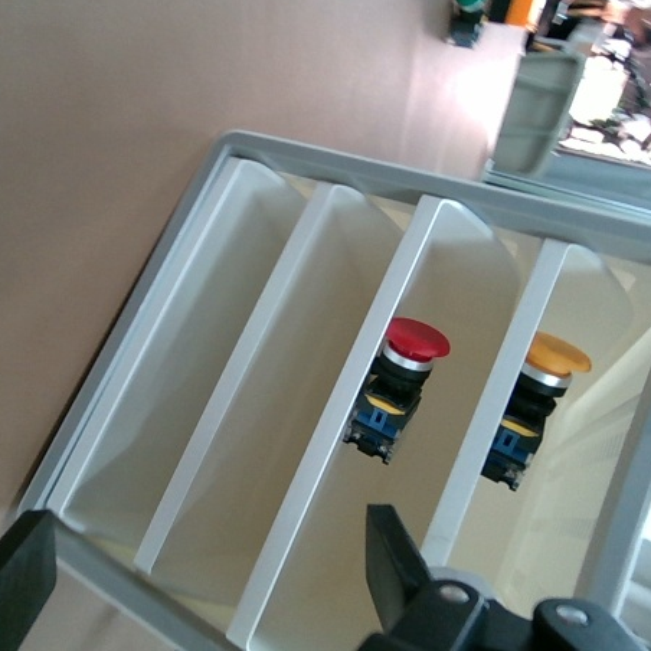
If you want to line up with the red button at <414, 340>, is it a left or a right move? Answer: right
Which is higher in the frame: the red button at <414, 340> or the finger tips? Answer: the red button at <414, 340>
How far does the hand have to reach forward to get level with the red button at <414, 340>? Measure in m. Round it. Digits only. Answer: 0.14
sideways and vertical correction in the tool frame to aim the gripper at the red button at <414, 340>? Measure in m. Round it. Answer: right by 0.10 and up by 0.03
